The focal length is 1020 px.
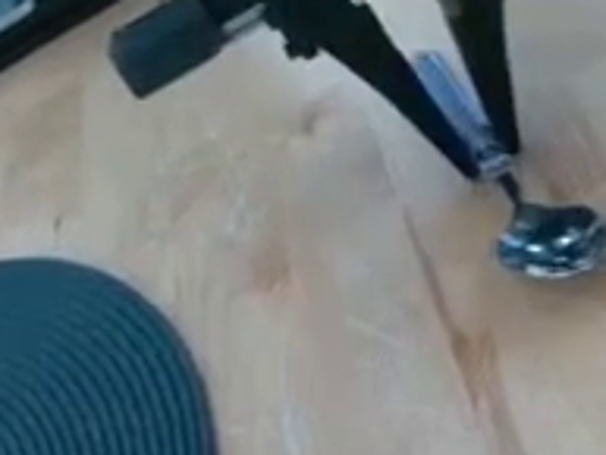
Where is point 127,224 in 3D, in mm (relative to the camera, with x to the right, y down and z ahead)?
(-72, 0, 445)

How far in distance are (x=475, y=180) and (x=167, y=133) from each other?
0.179 metres

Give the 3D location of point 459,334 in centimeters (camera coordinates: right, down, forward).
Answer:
(4.8, 3.2, 30.5)

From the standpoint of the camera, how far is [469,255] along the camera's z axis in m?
0.325

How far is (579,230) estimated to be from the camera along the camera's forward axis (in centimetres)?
29.4

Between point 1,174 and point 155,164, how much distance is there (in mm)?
110

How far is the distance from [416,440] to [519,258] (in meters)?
0.064

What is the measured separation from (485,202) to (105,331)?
153mm

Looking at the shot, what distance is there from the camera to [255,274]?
1.235 ft

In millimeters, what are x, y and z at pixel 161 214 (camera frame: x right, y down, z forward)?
(-57, -4, 438)

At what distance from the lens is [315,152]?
0.412m

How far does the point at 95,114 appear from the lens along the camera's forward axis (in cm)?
53.0

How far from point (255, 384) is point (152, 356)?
51 mm

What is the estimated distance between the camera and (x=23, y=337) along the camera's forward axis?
42.0 centimetres

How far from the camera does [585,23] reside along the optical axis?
1.244 feet

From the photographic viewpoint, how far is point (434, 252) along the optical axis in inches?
13.19

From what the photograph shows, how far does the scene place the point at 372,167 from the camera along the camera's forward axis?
384 millimetres
